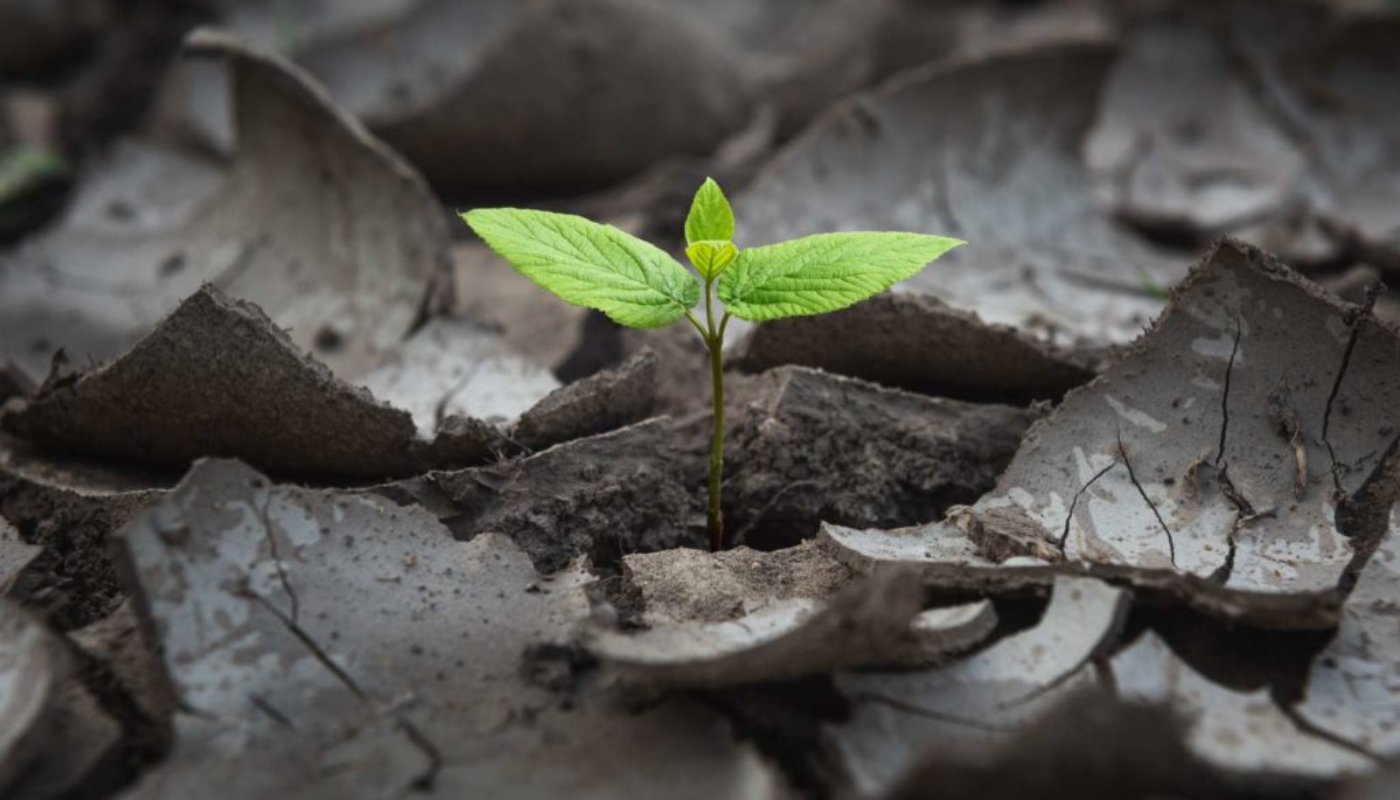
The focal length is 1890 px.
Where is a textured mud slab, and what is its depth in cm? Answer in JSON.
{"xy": [1035, 577], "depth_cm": 28.4}
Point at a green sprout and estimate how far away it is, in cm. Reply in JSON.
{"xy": [722, 275], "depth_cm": 31.1}
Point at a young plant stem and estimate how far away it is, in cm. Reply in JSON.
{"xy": [717, 391], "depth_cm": 30.9}
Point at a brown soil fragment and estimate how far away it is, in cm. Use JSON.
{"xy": [774, 620], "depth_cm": 28.5}
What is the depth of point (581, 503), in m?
0.318
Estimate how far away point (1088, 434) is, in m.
0.323
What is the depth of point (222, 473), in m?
0.285
